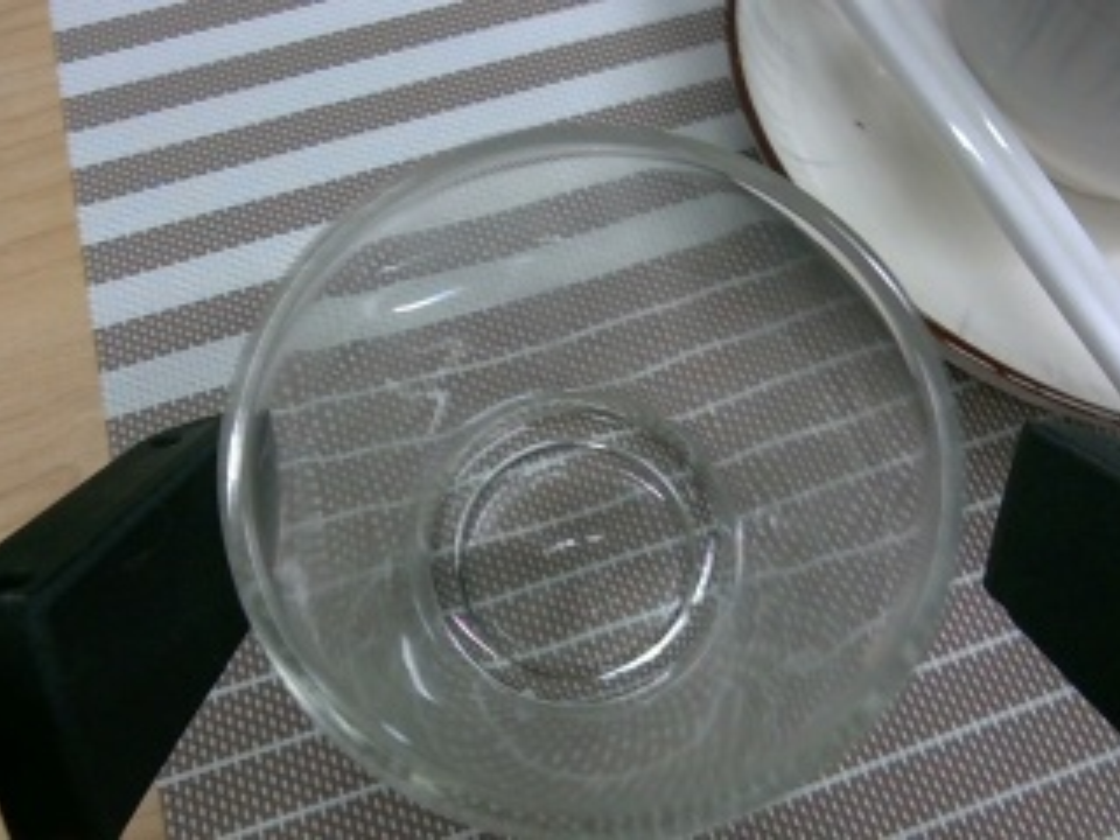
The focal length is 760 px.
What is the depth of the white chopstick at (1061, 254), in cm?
13.3
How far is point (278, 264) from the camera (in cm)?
17.6
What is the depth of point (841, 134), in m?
0.16
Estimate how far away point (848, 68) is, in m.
0.17
